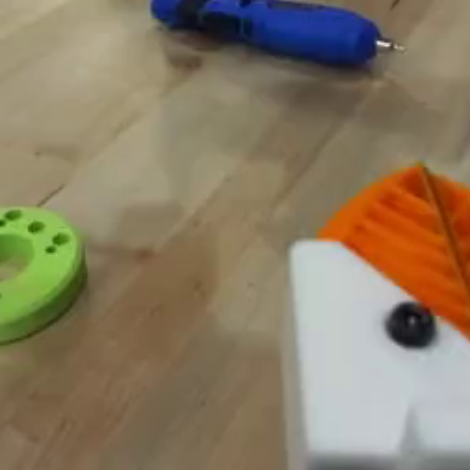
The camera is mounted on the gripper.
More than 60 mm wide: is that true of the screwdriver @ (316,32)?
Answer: No.
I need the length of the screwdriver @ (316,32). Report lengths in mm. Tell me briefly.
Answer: My estimate is 226 mm.
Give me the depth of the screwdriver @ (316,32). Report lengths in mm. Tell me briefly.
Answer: That's 548 mm.
